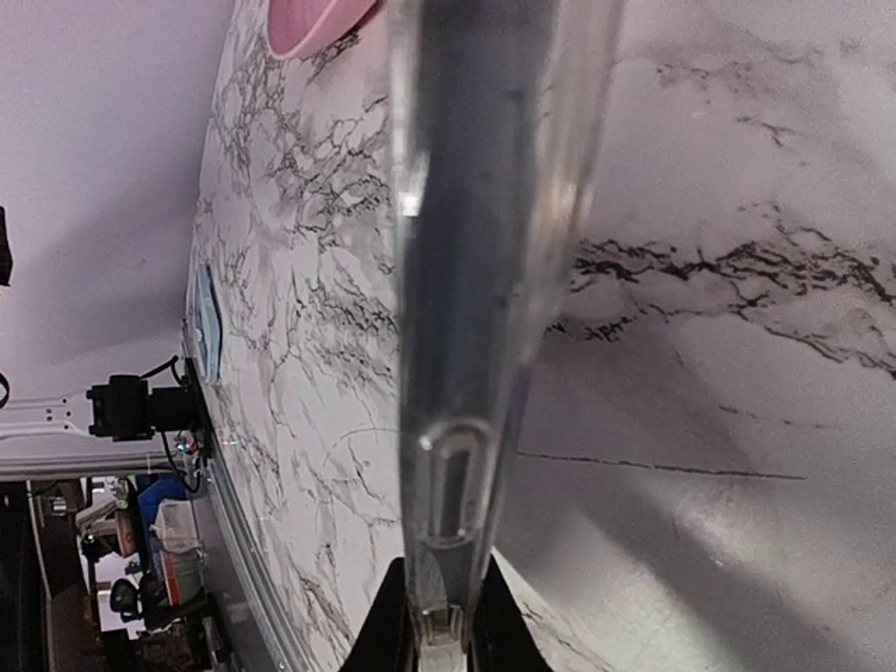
You're looking through the wrist camera. How would you move to aim straight at the pink plate near column 300, row 20? Answer: 8.5cm left / 15.4cm up
Would the hand remain short of the pink plate near column 300, row 20 following a 60cm forward move along its axis? Answer: no
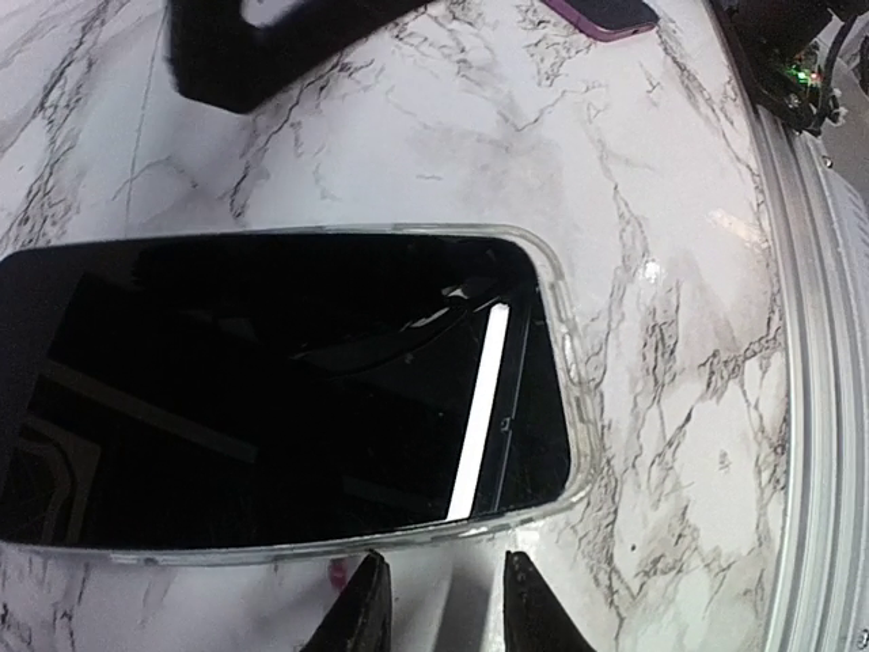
You're looking through the wrist camera. How would you move to aim straight at the phone near column 602, row 19? Answer: 7.7cm right / 15.3cm up
Would the hand remain short of the phone near column 602, row 19 following a 40cm forward move along its axis? Answer: no
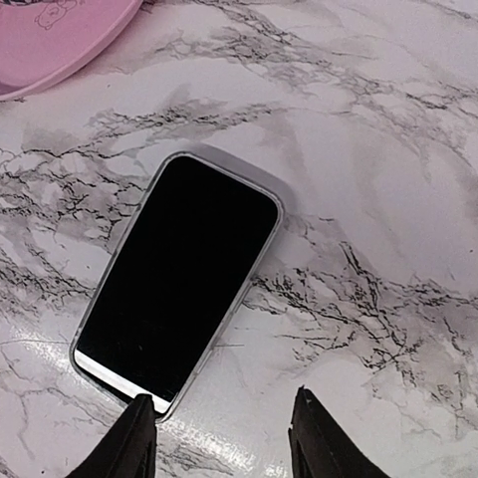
You're looking through the wrist camera. How would you move to aim straight at the phone near column 204, row 223? Answer: 0.9cm left / 1.3cm up
Would the hand remain short of the phone near column 204, row 223 following a 6cm forward move along its axis? Answer: yes
